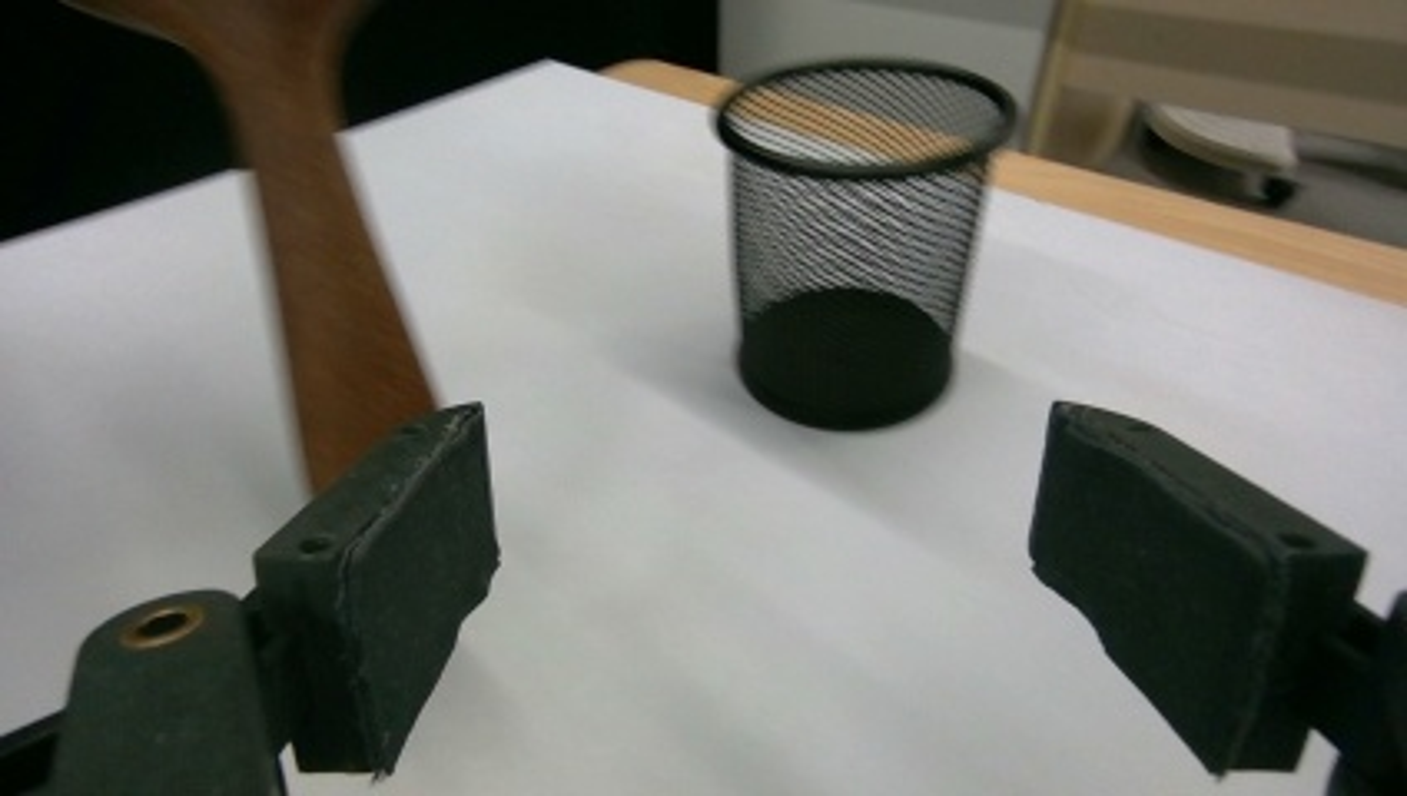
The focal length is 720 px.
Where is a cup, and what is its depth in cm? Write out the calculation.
Location: (861, 140)
Endpoints: (866, 61), (866, 426)
Size in pixels = 426 − 61 = 365 px
Actual size ≈ 12.5 cm
Depth = focal length × actual size ÷ size in pixels = 720 × 12.5 ÷ 365 = 24.7 cm
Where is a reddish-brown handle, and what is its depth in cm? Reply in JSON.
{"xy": [267, 41], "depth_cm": 12.5}
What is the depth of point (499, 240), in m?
0.369
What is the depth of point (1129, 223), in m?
0.383
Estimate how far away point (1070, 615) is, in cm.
19.5
